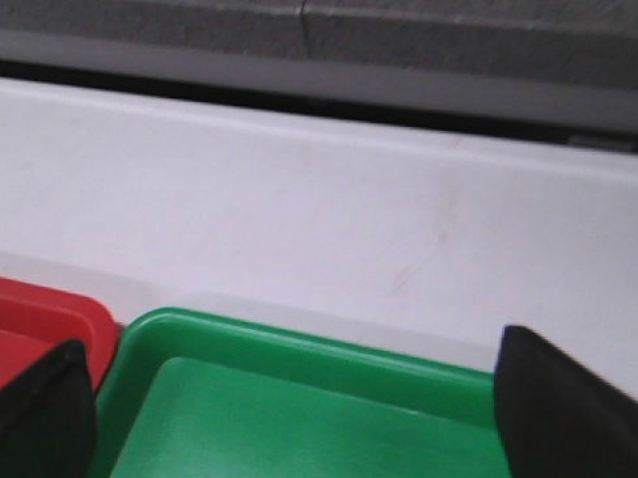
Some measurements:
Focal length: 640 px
nearer to lens (the spot at (265, 356) / the spot at (16, 452)): The spot at (16, 452).
nearer to lens (the spot at (607, 55) / the spot at (586, 462)): The spot at (586, 462).
the spot at (478, 0) observed depth: 38.0 cm.
the spot at (461, 320) depth estimate: 37.3 cm.
